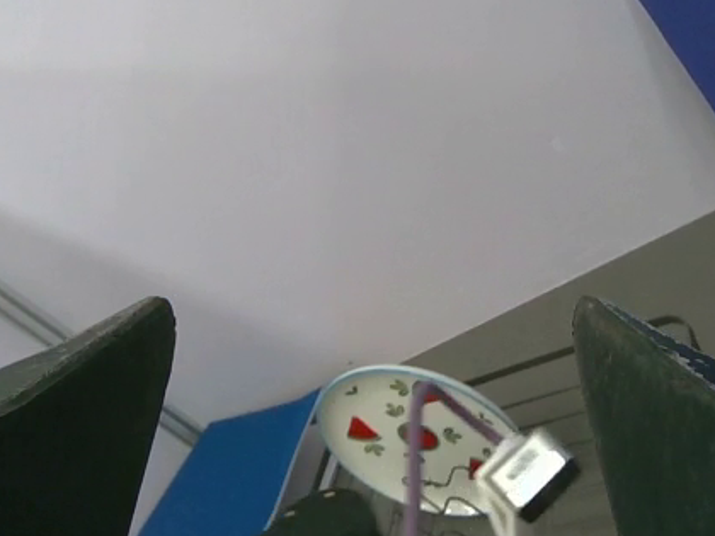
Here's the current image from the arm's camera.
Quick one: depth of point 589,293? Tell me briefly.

76.5cm, roughly.

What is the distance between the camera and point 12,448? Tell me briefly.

Somewhere near 8.8cm.

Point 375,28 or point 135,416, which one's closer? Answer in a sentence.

Point 135,416 is the nearer one.

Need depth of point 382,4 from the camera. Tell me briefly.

Somewhere near 64.1cm.

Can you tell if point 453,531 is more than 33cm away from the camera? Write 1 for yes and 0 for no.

1

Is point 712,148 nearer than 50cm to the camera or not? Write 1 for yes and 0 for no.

0

